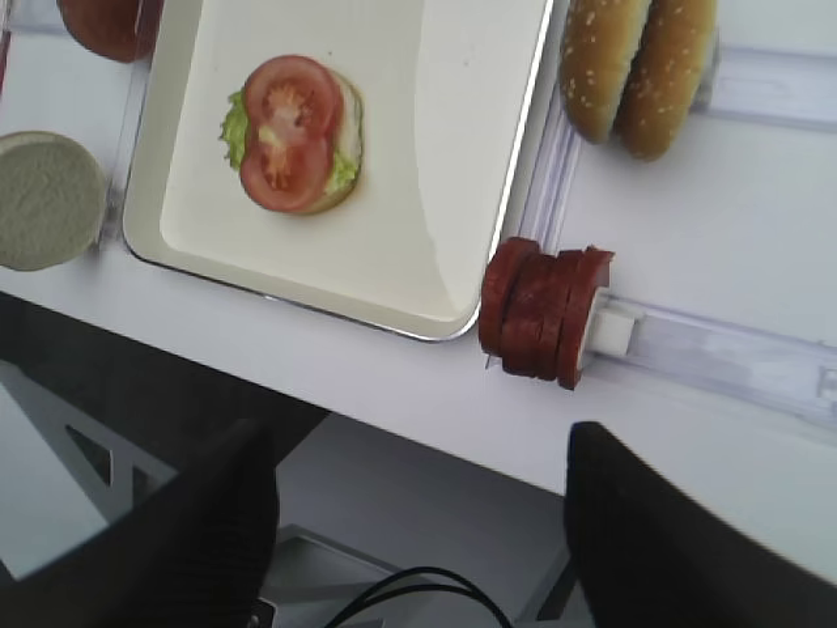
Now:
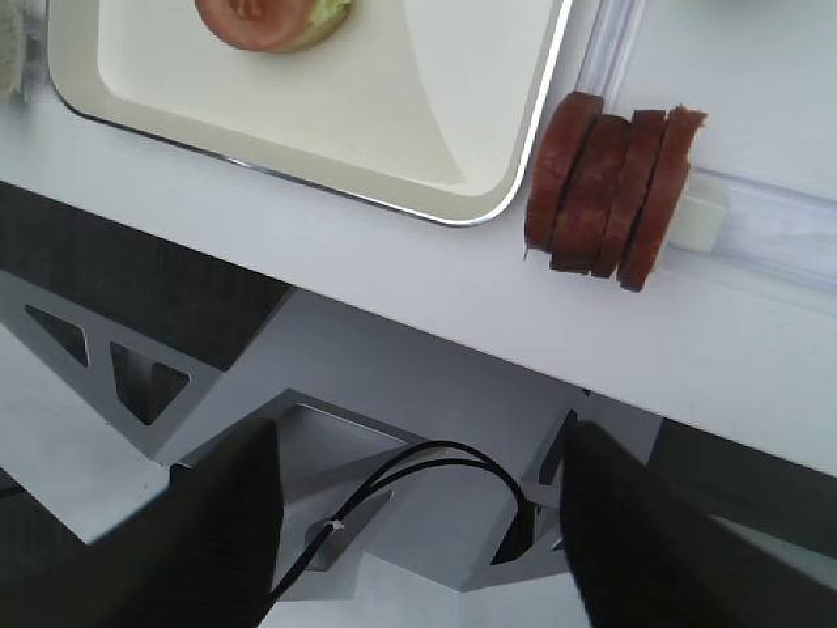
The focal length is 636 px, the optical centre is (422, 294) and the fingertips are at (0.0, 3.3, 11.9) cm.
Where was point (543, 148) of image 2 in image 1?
[487, 272]
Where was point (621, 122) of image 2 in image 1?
[549, 258]
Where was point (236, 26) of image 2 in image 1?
[269, 195]
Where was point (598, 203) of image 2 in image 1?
[532, 315]
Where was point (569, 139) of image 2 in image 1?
[506, 267]
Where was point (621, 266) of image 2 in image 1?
[554, 365]
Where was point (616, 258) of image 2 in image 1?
[552, 360]
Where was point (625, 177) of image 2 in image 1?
[551, 296]
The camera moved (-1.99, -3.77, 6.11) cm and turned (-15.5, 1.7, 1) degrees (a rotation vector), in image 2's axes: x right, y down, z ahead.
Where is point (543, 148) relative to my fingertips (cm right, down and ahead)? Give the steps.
Match in image 1: (487, 272)
Lens distortion: small
Without the rotation = (487, 272) rotated by (15.5, -1.7, -1) degrees = (469, 93)
Parallax in x = 469 - 543 = -74 px
Pixels from centre = 469 - 422 = 47 px
Depth = (focal length * move right - pixels from centre * move ahead) / parallax = (636 * (-1.99) - 47 * 6.11) / (-74) = (-1265.64 - 287.17) / (-74) = -1552.81 / (-74) = 21.0 cm
Right of the camera = (x - centre x) * depth / focal length = (543 - 422) * 21.0 / 636 = 4.0 cm
Down from the camera = (y - centre y) * depth / focal length = (148 - 294) * 21.0 / 636 = -4.8 cm
Offset = (right, down, depth) - fingertips = (4.0, -4.8, 21.0) - (0.0, 3.3, 11.9) = (4.0, -8.1, 9.1) cm
Between the fingers? no
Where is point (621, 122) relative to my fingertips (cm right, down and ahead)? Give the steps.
Match in image 1: (549, 258)
Lens distortion: small
Without the rotation = (549, 258) rotated by (15.5, -1.7, -1) degrees = (534, 77)
Parallax in x = 534 - 621 = -87 px
Pixels from centre = 534 - 422 = 112 px
Depth = (focal length * move right - pixels from centre * move ahead) / parallax = (636 * (-1.99) - 112 * 6.11) / (-87) = (-1265.64 - 684.32) / (-87) = -1949.96 / (-87) = 22.4 cm
Right of the camera = (x - centre x) * depth / focal length = (621 - 422) * 22.4 / 636 = 7.0 cm
Down from the camera = (y - centre y) * depth / focal length = (122 - 294) * 22.4 / 636 = -6.1 cm
Offset = (right, down, depth) - fingertips = (7.0, -6.1, 22.4) - (0.0, 3.3, 11.9) = (7.0, -9.4, 10.5) cm
Between the fingers? no
